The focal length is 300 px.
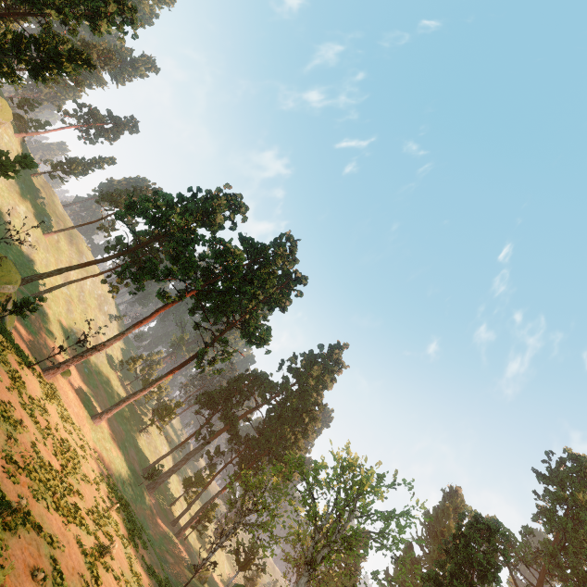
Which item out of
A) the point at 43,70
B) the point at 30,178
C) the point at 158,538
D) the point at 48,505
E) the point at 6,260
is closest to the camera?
the point at 48,505

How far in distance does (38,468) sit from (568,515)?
6635 centimetres

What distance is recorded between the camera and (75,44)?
5694cm

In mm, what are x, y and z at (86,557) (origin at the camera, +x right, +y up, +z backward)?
(-9945, -12688, -14256)

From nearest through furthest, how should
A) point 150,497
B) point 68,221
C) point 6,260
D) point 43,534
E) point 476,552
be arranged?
point 43,534
point 6,260
point 476,552
point 150,497
point 68,221

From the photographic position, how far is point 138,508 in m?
35.7

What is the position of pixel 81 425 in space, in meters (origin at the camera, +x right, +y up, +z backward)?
(-22.39, -13.94, -31.39)

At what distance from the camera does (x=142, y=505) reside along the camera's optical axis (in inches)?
1484

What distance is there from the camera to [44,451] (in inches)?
686

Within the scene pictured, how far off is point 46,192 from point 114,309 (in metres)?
30.6

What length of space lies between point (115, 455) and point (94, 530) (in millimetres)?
22693

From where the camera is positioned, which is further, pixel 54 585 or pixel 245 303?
pixel 245 303

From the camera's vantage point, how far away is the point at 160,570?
2546 centimetres

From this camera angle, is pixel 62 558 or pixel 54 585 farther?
pixel 62 558

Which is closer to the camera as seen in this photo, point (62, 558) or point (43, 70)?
point (62, 558)

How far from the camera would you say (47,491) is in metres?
14.8

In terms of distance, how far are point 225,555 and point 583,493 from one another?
7507 cm

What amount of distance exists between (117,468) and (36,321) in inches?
824

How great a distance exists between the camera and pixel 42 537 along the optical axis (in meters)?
11.9

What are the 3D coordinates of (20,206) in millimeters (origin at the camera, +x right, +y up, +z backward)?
(-46592, 14957, -50707)

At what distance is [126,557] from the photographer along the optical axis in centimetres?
1936

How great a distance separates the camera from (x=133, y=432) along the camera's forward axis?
2028 inches

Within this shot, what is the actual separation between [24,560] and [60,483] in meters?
7.99
